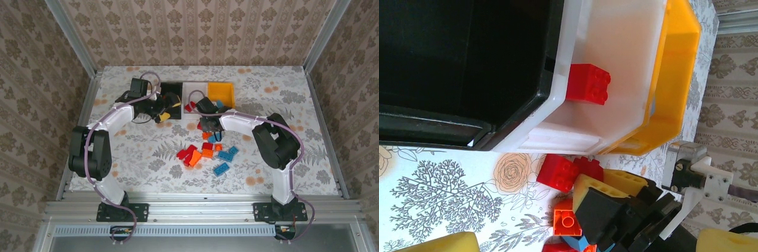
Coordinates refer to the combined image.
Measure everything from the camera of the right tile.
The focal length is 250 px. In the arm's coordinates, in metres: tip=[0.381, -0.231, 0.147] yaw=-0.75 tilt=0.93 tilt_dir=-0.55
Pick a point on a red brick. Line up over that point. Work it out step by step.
Red brick: pixel (588, 83)
Spot straight below the gripper: (439, 171)
Gap right in the picture ~ 0.116 m
Gap up in the picture ~ 0.056 m
Picture right, in the arm's axes = (cos(yaw), sin(yaw)) = (cos(-0.75), sin(-0.75)) = (0.732, -0.682)
Picture up, in the arm's axes = (-sin(yaw), cos(yaw)) = (0.682, 0.732)
Move = gap right * picture right + gap up * picture up = 0.116 * (0.732, -0.682) + 0.056 * (0.682, 0.732) = (0.123, -0.038) m
Goal = tip + move = (0.381, -0.231) + (0.123, -0.038) = (0.504, -0.269) m
Length of the move = sqrt(0.123**2 + (-0.038)**2) = 0.129 m
Lined up to begin with (within 0.02 m)? 0.129 >= 0.02, so no
